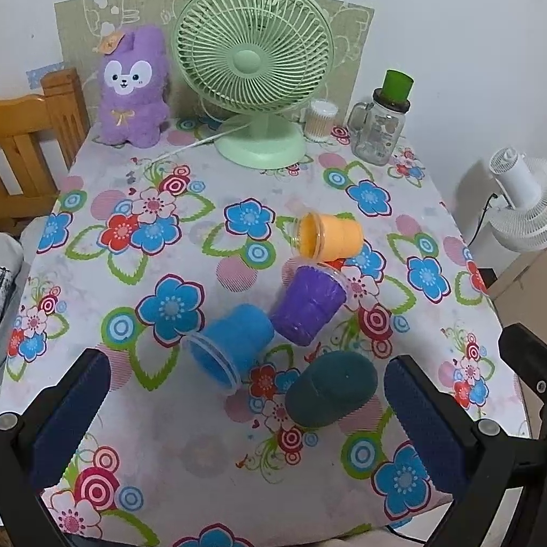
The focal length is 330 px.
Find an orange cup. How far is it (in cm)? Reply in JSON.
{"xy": [331, 236], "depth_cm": 40.4}
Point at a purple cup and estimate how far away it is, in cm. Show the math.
Pixel: (310, 303)
Edge pixels: (288, 339), (330, 270)
Apparent size = √((330 − 288)² + (339 − 270)²) = 81 px
Physical size ≈ 9.1 cm
Depth = focal length × physical size ÷ apparent size = 330 × 9.1 ÷ 81 = 37.1 cm
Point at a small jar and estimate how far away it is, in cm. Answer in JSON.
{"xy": [321, 117], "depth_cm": 58.5}
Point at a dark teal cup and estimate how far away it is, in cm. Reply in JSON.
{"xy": [331, 396], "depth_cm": 24.2}
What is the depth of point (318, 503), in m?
0.268
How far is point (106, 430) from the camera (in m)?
0.299
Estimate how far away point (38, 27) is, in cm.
42.6
